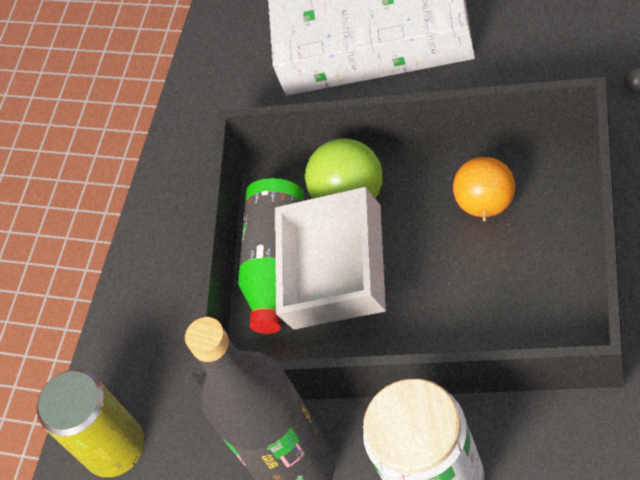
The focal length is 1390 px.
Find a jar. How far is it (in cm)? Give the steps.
Location: (420, 434)
Edges: (364, 429), (468, 429)
Size in the image = 468 - 364 = 104 px
Actual size ≈ 8.8 cm
Depth = focal length · actual size / size in the image = 1390 · 8.8 / 104 = 117.6 cm
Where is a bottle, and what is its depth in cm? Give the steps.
Location: (258, 409)
Edges: (216, 429), (291, 383)
Size in the image = √((291 - 216)² + (429 - 383)²) = 88 px
Actual size ≈ 7.4 cm
Depth = focal length · actual size / size in the image = 1390 · 7.4 / 88 = 116.9 cm
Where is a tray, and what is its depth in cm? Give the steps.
Location: (329, 259)
Edges: (325, 196), (331, 321)
Size in the image = √((331 - 325)² + (321 - 196)²) = 125 px
Actual size ≈ 12.2 cm
Depth = focal length · actual size / size in the image = 1390 · 12.2 / 125 = 135.7 cm
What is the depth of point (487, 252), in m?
1.396
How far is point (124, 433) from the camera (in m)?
1.330
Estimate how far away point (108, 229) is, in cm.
247.2
